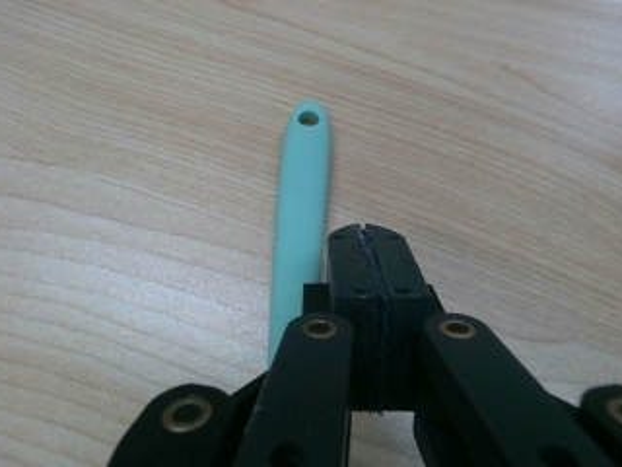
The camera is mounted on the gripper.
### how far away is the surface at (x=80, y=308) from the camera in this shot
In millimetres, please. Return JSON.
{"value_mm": 121}

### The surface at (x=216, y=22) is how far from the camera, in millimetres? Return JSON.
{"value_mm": 169}

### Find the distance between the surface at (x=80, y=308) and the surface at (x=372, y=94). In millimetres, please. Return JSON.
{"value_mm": 117}

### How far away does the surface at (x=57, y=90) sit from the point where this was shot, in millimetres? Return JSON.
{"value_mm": 155}

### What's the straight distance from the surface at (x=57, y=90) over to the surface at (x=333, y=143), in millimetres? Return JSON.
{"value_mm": 102}

